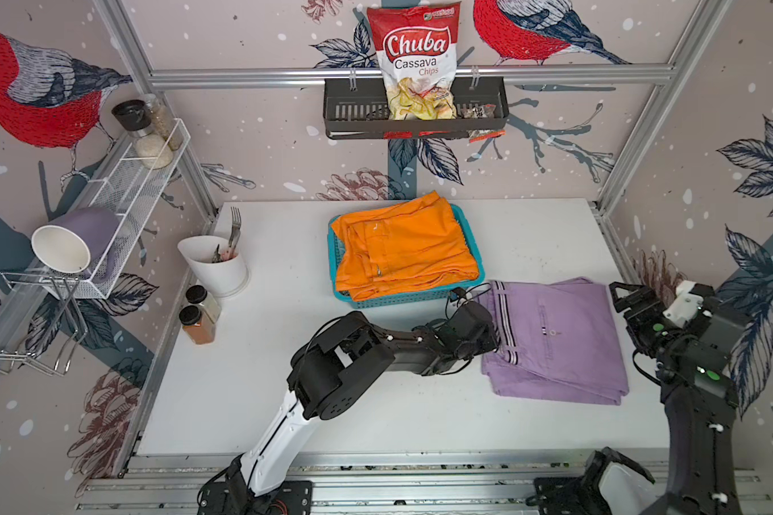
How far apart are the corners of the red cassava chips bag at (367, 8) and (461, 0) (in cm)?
18.3
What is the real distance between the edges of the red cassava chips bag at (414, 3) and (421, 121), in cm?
22.1
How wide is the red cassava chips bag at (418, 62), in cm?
16.0
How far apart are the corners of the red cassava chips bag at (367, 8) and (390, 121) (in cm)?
21.9
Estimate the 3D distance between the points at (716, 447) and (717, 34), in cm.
82.6
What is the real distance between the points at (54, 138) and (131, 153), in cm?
14.0
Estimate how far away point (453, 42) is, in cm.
83.3
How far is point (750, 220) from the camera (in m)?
0.765
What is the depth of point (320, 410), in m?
0.538
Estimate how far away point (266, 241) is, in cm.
116.1
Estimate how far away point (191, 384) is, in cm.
90.3
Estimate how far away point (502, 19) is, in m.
0.895
